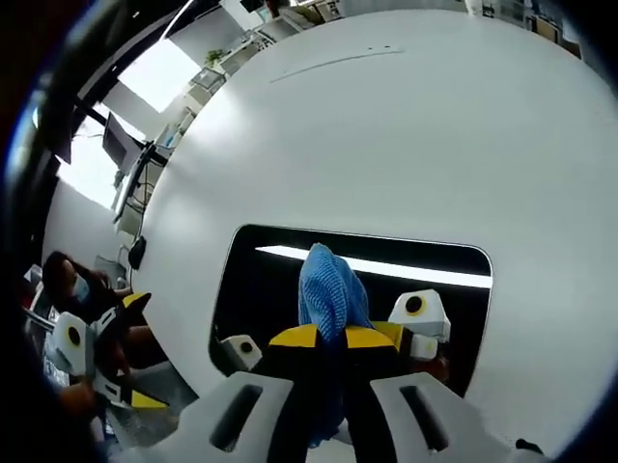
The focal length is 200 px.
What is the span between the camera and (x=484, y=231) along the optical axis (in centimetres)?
10.8

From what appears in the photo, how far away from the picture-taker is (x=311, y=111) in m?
0.234

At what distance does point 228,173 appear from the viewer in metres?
0.266

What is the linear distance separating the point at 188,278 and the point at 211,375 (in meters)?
0.134

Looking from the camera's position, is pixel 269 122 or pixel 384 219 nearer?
pixel 384 219

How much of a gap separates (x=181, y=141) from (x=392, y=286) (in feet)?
2.688

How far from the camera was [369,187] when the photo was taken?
15.9cm

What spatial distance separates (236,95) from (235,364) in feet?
1.942

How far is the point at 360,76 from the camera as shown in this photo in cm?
22.5

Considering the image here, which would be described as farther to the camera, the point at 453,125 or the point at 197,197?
the point at 197,197

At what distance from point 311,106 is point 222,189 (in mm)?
169

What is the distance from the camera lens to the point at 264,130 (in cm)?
26.5

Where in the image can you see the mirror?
[270,289]

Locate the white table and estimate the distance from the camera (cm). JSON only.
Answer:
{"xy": [386, 145], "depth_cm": 16.6}

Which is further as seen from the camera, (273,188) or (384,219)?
(273,188)

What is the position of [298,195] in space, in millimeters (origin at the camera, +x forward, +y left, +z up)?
(188, 20, 37)

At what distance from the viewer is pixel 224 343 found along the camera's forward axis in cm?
16.7

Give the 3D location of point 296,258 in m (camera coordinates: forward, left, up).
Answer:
(0.162, 0.018, -0.020)

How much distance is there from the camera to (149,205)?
20.05 inches
